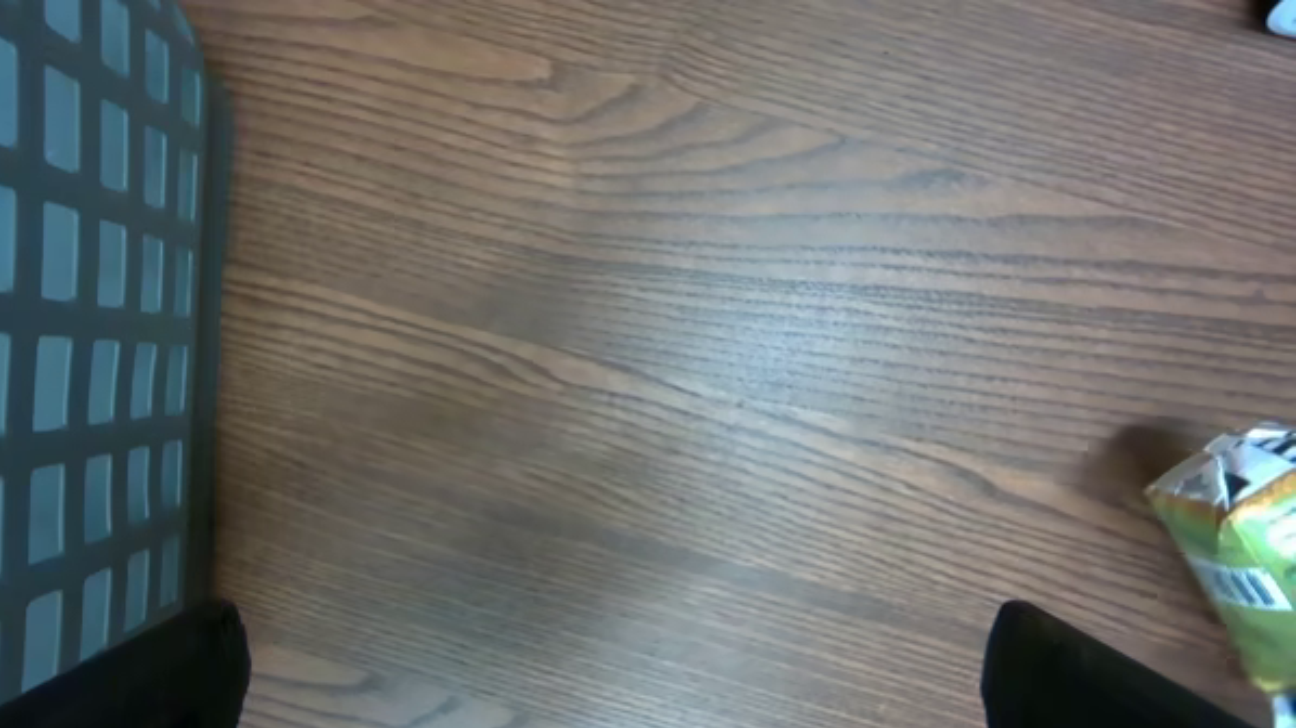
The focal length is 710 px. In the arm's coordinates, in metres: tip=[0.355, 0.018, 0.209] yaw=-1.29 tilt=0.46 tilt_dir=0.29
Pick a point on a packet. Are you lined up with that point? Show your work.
Packet: pixel (1221, 499)
Going straight down, the gripper lands at: (605, 469)
Gap right in the picture ≈ 0.230 m
Gap up in the picture ≈ -0.004 m
Picture right, in the arm's axes = (cos(yaw), sin(yaw)) = (cos(-1.29), sin(-1.29)) = (0.277, -0.961)
Picture up, in the arm's axes = (-sin(yaw), cos(yaw)) = (0.961, 0.277)
Move = gap right * picture right + gap up * picture up = 0.230 * (0.277, -0.961) + (-0.004) * (0.961, 0.277) = (0.060, -0.222) m
Goal = tip + move = (0.355, 0.018) + (0.060, -0.222) = (0.415, -0.204) m
Length of the move = sqrt(0.060^2 + (-0.222)^2) = 0.230 m
Lined up (within 0.02 m)? 0.230 >= 0.02, so no
